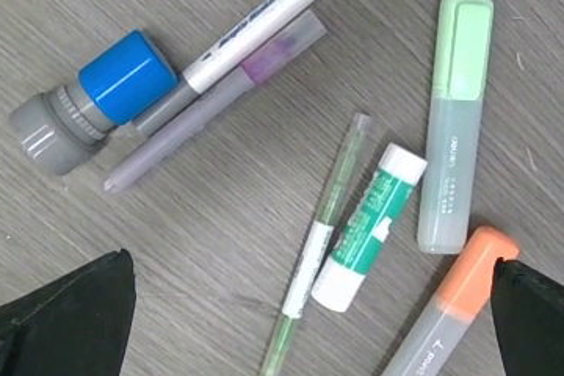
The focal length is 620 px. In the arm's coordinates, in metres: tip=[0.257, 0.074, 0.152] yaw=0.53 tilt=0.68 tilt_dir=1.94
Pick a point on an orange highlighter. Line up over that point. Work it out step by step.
Orange highlighter: pixel (461, 298)
Spot straight below the gripper: (277, 177)
Error right in the picture ≈ 0.087 m
Error up in the picture ≈ -0.058 m
Picture right, in the arm's axes = (cos(yaw), sin(yaw)) = (cos(0.53), sin(0.53)) = (0.863, 0.506)
Picture up, in the arm's axes = (-sin(yaw), cos(yaw)) = (-0.506, 0.863)
Move = error right × picture right + error up × picture up = 0.087 × (0.863, 0.506) + (-0.058) × (-0.506, 0.863) = (0.104, -0.006) m
Target = tip + move = (0.257, 0.074) + (0.104, -0.006) = (0.361, 0.068) m
Distance to move = √(0.104² + (-0.006)²) = 0.104 m
Lined up before moving (within 0.02 m)? 0.104 ≥ 0.02, so no
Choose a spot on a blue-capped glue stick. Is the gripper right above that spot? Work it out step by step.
Blue-capped glue stick: pixel (63, 126)
Spot straight below the gripper: (277, 177)
Error right in the picture ≈ -0.086 m
Error up in the picture ≈ 0.026 m
Picture right, in the arm's axes = (cos(yaw), sin(yaw)) = (cos(0.53), sin(0.53)) = (0.863, 0.506)
Picture up, in the arm's axes = (-sin(yaw), cos(yaw)) = (-0.506, 0.863)
Move = error right × picture right + error up × picture up = -0.086 × (0.863, 0.506) + 0.026 × (-0.506, 0.863) = (-0.087, -0.021) m
Target = tip + move = (0.257, 0.074) + (-0.087, -0.021) = (0.170, 0.053) m
Distance to move = √((-0.087)² + (-0.021)²) = 0.089 m
Lined up (within 0.02 m)? 0.089 ≥ 0.02, so no
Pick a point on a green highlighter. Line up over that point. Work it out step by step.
Green highlighter: pixel (464, 16)
Spot straight below the gripper: (277, 177)
Error right in the picture ≈ 0.079 m
Error up in the picture ≈ 0.071 m
Picture right, in the arm's axes = (cos(yaw), sin(yaw)) = (cos(0.53), sin(0.53)) = (0.863, 0.506)
Picture up, in the arm's axes = (-sin(yaw), cos(yaw)) = (-0.506, 0.863)
Move = error right × picture right + error up × picture up = 0.079 × (0.863, 0.506) + 0.071 × (-0.506, 0.863) = (0.032, 0.101) m
Target = tip + move = (0.257, 0.074) + (0.032, 0.101) = (0.289, 0.175) m
Distance to move = √(0.032² + 0.101²) = 0.106 m
Lined up before moving (within 0.02 m)? 0.106 ≥ 0.02, so no
